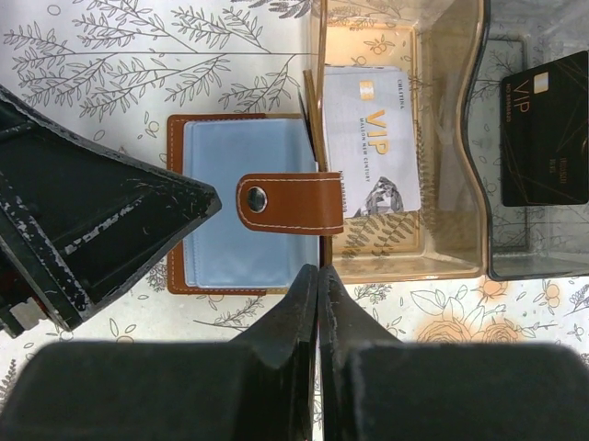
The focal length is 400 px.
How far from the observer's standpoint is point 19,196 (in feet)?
0.444

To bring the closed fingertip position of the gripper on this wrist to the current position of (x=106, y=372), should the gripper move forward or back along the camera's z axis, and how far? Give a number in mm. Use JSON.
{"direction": "back", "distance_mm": 116}

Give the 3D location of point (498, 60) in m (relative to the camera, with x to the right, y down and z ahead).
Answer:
(0.136, -0.107, 0.257)

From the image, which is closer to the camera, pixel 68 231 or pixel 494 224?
pixel 68 231

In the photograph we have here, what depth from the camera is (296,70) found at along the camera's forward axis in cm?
24.4

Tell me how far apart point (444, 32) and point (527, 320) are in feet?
0.647

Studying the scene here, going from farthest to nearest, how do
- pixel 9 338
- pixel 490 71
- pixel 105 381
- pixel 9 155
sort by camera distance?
1. pixel 490 71
2. pixel 9 338
3. pixel 9 155
4. pixel 105 381

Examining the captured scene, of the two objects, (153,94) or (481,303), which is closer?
(153,94)

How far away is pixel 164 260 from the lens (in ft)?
0.776

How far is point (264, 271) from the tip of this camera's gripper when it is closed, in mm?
83

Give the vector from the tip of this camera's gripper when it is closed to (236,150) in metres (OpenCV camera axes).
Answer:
(-0.042, -0.060, 0.078)

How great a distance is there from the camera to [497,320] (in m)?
0.258

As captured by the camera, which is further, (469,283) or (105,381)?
(469,283)

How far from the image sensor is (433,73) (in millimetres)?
249

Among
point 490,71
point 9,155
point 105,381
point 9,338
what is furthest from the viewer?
point 490,71

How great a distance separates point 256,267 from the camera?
22.8cm

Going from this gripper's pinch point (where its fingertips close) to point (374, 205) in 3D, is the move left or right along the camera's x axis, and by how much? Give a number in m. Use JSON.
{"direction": "right", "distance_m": 0.039}

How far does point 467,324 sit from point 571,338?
81mm

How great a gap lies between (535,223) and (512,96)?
0.281 ft

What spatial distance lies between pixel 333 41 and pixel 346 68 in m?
0.021

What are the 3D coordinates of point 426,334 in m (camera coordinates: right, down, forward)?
(0.086, 0.075, 0.253)

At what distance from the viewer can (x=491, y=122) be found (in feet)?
0.842

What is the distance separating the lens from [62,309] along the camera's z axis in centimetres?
13.1

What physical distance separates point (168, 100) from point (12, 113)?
0.379ft

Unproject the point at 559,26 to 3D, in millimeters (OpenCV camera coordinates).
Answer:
(182, -134, 261)

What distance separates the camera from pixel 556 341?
0.864 ft

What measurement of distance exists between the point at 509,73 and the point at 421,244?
13.0 cm
